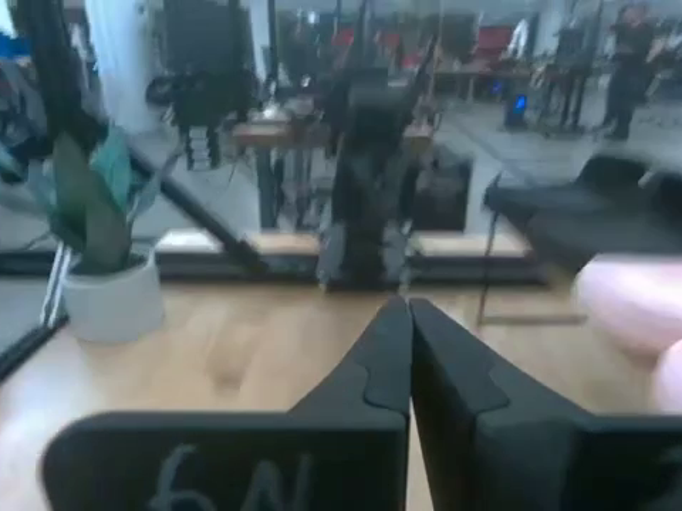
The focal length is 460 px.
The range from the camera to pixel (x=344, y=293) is 60.4cm.
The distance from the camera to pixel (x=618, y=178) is 40.5cm.
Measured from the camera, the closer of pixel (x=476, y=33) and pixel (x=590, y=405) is pixel (x=590, y=405).
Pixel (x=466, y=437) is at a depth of 6.7cm.
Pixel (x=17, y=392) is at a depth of 44.7cm.
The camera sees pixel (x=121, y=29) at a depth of 316.7cm.
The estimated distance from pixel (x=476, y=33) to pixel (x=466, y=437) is 449.2cm.
